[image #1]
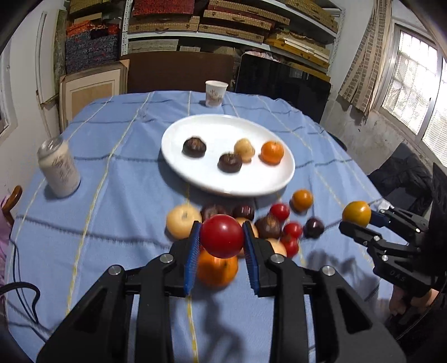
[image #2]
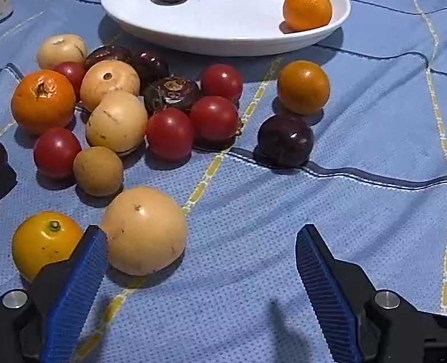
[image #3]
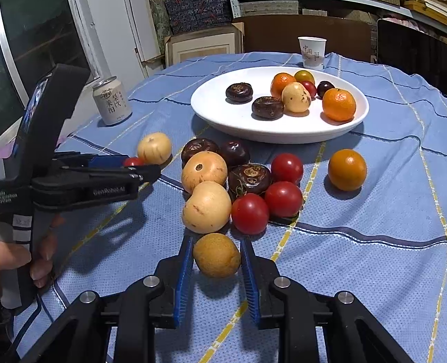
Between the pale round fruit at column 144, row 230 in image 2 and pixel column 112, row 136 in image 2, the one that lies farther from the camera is pixel column 112, row 136 in image 2.
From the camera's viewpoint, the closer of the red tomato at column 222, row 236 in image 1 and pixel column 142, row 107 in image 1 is the red tomato at column 222, row 236 in image 1.
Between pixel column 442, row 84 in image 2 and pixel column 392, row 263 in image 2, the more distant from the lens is pixel column 442, row 84 in image 2.
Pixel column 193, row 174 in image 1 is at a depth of 274 mm.
